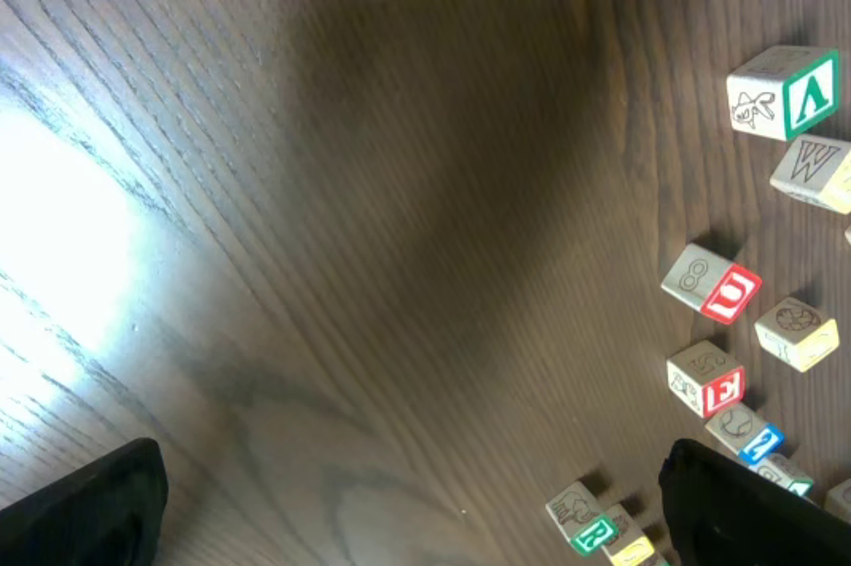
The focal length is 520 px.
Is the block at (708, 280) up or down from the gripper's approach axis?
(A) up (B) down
(B) down
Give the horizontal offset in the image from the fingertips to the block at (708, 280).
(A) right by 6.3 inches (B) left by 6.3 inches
(A) right by 6.3 inches
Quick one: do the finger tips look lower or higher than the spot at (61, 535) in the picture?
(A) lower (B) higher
(B) higher
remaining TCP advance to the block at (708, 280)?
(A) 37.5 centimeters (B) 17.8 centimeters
(B) 17.8 centimeters
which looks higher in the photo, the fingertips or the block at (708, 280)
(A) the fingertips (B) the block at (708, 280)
(B) the block at (708, 280)
